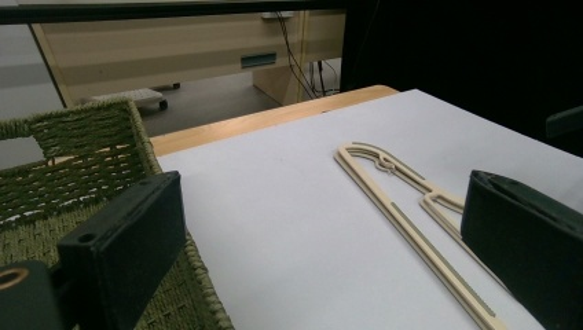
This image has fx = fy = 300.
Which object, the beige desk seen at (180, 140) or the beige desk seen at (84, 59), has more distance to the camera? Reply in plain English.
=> The beige desk seen at (84, 59) lies farther out.
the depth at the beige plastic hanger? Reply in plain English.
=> Looks like 265 mm.
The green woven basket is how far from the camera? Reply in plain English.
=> It's about 324 mm away.
